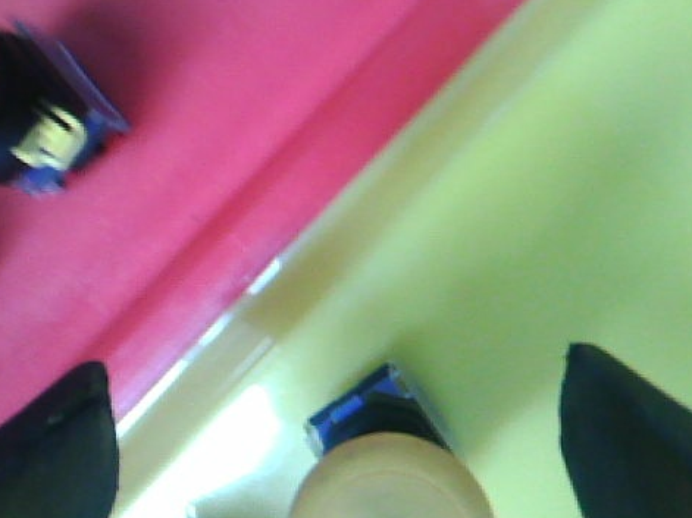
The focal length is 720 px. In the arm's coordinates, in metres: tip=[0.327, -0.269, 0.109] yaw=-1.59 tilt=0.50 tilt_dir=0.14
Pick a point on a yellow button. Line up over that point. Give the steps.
Yellow button: pixel (388, 508)
Spot straight below the gripper: (375, 365)
Offset right in the picture ≈ 0.005 m
Offset up in the picture ≈ -0.019 m
Picture right, in the arm's axes = (cos(yaw), sin(yaw)) = (cos(-1.59), sin(-1.59)) = (-0.019, -1.000)
Picture up, in the arm's axes = (-sin(yaw), cos(yaw)) = (1.000, -0.019)
Move = offset right × picture right + offset up × picture up = 0.005 × (-0.019, -1.000) + (-0.019) × (1.000, -0.019) = (-0.019, -0.005) m
Goal = tip + move = (0.327, -0.269) + (-0.019, -0.005) = (0.308, -0.274) m
Distance to move = √((-0.019)² + (-0.005)²) = 0.01965 m
Lined up before the move (within 0.02 m)? 0.01965 < 0.02, so yes
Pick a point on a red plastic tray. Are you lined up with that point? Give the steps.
Red plastic tray: pixel (268, 22)
Spot straight below the gripper: (375, 365)
Offset right in the picture ≈ -0.027 m
Offset up in the picture ≈ 0.100 m
Picture right, in the arm's axes = (cos(yaw), sin(yaw)) = (cos(-1.59), sin(-1.59)) = (-0.019, -1.000)
Picture up, in the arm's axes = (-sin(yaw), cos(yaw)) = (1.000, -0.019)
Move = offset right × picture right + offset up × picture up = -0.027 × (-0.019, -1.000) + 0.100 × (1.000, -0.019) = (0.101, 0.025) m
Goal = tip + move = (0.327, -0.269) + (0.101, 0.025) = (0.428, -0.244) m
Distance to move = √(0.101² + 0.025²) = 0.104 m
Lined up (within 0.02 m)? 0.104 ≥ 0.02, so no
